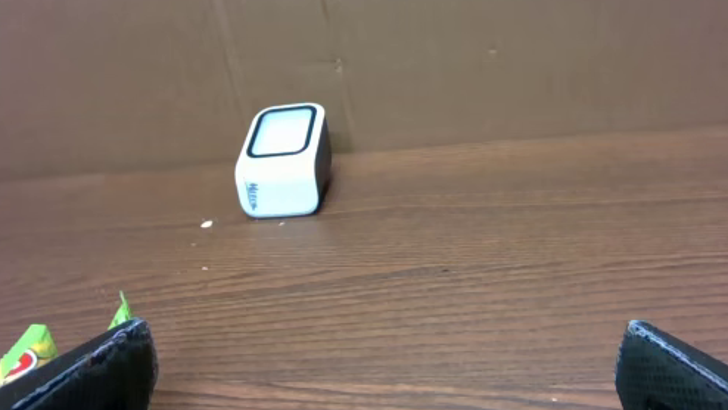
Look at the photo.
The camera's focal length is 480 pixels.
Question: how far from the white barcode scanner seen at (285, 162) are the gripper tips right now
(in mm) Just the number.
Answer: 422

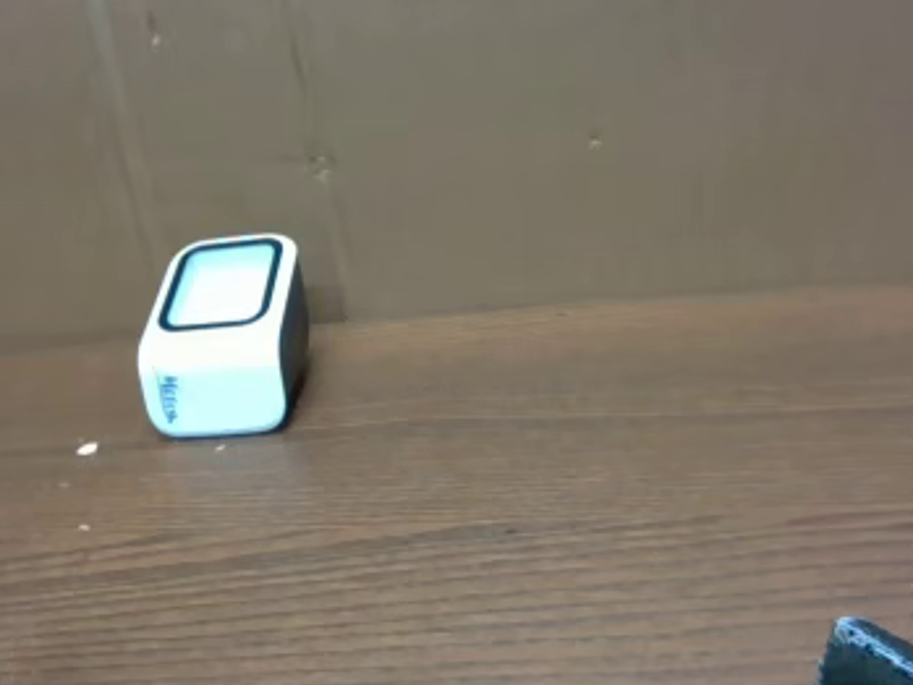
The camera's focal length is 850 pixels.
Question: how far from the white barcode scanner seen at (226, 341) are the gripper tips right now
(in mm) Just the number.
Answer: 421

